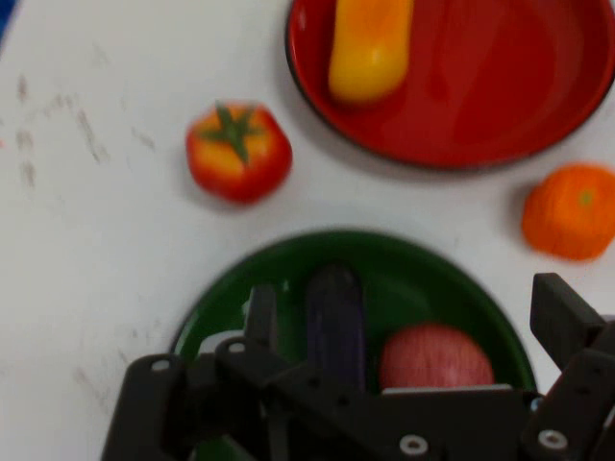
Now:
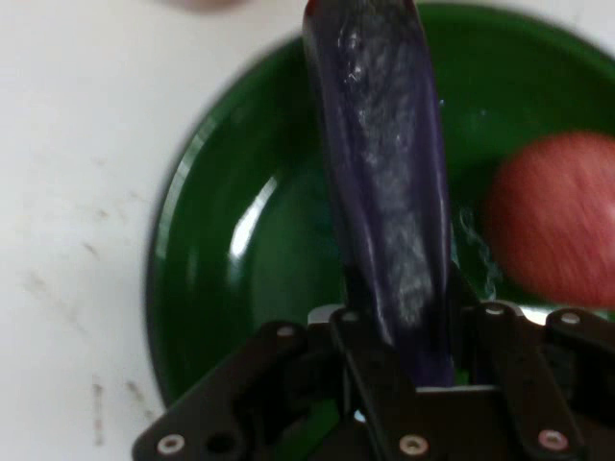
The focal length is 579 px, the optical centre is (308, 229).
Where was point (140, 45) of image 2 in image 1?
[178, 223]
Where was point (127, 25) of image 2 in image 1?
[171, 209]
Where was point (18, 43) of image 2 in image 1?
[97, 212]
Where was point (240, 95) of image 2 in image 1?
[237, 270]
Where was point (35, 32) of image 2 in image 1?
[109, 206]
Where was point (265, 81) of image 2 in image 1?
[254, 263]
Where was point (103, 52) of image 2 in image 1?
[152, 225]
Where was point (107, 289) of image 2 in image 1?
hidden
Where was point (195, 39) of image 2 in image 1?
[214, 224]
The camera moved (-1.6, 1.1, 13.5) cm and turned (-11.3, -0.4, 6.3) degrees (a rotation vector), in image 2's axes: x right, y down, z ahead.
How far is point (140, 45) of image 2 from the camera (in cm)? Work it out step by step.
Match in image 1: (178, 223)
Lens distortion: small
With the camera's turn undone = (178, 223) rotated by (11.3, 0.4, -6.3) degrees = (174, 122)
Disparity in y = 122 - 45 = 77 px
Pixels from centre = 122 - 229 = -107 px
Depth = (focal length * move down - pixels from centre * move ahead) / disparity = (579 * 1.1 - (-107) * 13.5) / 77 = (636.9 - (-1444.5)) / 77 = 2081.4 / 77 = 27.0 cm
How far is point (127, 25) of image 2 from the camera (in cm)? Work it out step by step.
Match in image 1: (171, 209)
Lens distortion: small
With the camera's turn undone = (171, 209) rotated by (11.3, 0.4, -6.3) degrees = (164, 108)
Disparity in y = 108 - 25 = 83 px
Pixels from centre = 108 - 229 = -121 px
Depth = (focal length * move down - pixels from centre * move ahead) / disparity = (579 * 1.1 - (-121) * 13.5) / 83 = (636.9 - (-1633.5)) / 83 = 2270.4 / 83 = 27.4 cm
